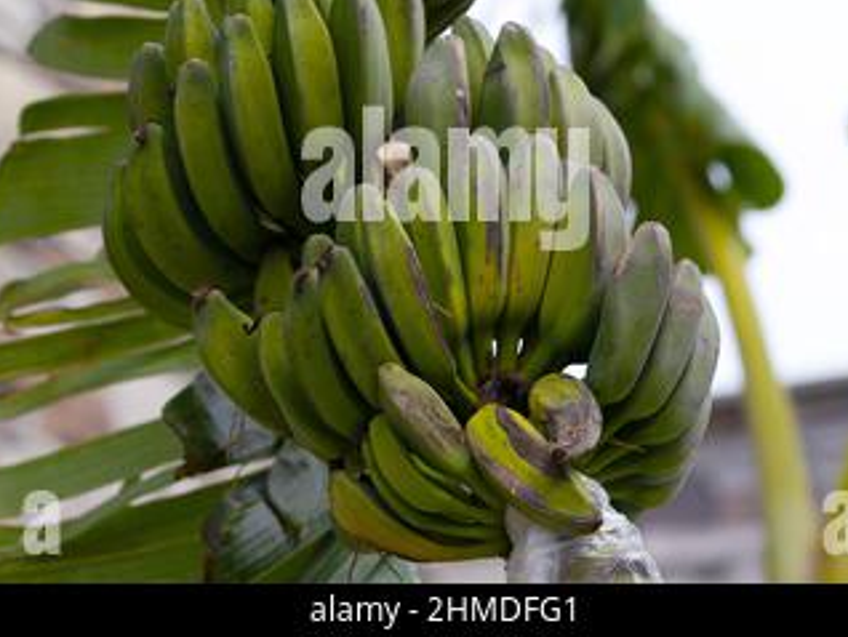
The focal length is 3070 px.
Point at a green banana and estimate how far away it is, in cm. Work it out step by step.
Position in the image: (484, 243)
Edge pixels: (478, 134), (484, 374)
Span in the image = √((484 − 478)² + (374 − 134)²) = 240 px
Actual span ≈ 14.0 cm
Distance = focal length × actual span ÷ span in the image = 3070 × 14.0 ÷ 240 = 179.1 cm
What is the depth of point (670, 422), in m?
1.807
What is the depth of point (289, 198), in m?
1.913
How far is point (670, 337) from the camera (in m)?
1.787
